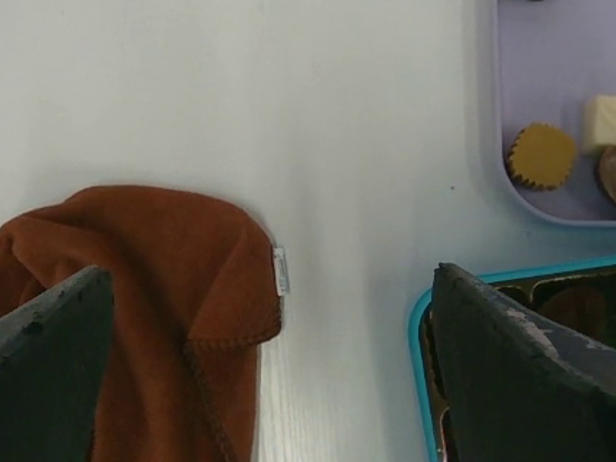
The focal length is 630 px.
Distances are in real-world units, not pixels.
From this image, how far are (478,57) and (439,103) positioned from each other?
0.100 feet

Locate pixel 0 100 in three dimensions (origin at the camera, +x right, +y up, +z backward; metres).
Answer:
(-0.176, 0.074, -0.343)

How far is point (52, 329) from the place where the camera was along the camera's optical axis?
0.106 meters

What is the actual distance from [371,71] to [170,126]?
10.9 cm

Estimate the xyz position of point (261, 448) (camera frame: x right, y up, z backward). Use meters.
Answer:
(-0.023, -0.104, -0.304)

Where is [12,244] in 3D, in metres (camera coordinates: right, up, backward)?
(-0.148, -0.007, -0.304)

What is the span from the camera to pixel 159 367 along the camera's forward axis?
0.285 metres

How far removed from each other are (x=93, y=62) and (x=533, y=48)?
232mm

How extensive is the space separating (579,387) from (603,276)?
18.7 centimetres

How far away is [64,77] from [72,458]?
0.273 meters

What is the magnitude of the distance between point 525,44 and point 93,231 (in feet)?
0.767

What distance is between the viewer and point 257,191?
1.044 ft

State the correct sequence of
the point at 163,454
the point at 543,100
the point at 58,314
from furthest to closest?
the point at 543,100 > the point at 163,454 > the point at 58,314

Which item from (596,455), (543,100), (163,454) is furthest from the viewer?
(543,100)

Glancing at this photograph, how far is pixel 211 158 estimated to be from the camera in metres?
0.323

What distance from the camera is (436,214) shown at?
12.06 inches

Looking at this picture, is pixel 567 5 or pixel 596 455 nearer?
pixel 596 455

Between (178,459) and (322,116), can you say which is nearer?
(178,459)

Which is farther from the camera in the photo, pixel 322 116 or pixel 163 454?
pixel 322 116

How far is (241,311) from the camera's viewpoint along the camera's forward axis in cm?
29.5

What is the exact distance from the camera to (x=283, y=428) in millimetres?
304

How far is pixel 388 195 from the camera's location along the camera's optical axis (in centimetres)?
31.0

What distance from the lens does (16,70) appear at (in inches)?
13.52
